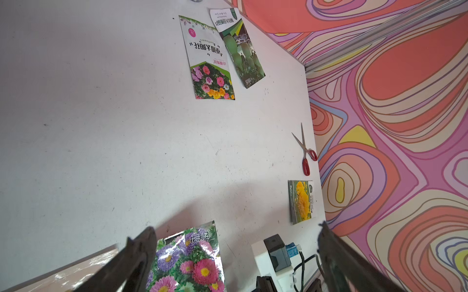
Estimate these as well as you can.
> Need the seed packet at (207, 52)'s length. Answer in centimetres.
Judging from the image, the seed packet at (207, 52) is about 15.1 centimetres long.
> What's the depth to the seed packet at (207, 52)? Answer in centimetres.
The seed packet at (207, 52) has a depth from the camera of 33.4 centimetres.
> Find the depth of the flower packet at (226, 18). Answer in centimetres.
The distance between the lens and the flower packet at (226, 18) is 39.0 centimetres.
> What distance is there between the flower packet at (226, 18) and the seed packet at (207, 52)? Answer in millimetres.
The straight-line distance between the flower packet at (226, 18) and the seed packet at (207, 52) is 124 millimetres.
